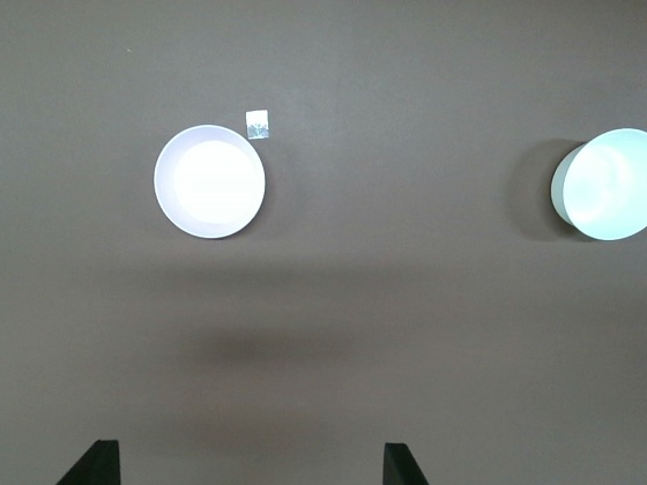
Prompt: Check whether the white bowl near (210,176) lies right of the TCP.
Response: No.

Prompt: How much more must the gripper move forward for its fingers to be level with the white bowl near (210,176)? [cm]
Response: Roughly 37 centimeters.

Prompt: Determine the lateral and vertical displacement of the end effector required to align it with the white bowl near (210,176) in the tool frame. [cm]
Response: Left 7 centimeters, up 15 centimeters.

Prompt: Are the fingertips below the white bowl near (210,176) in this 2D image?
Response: Yes.

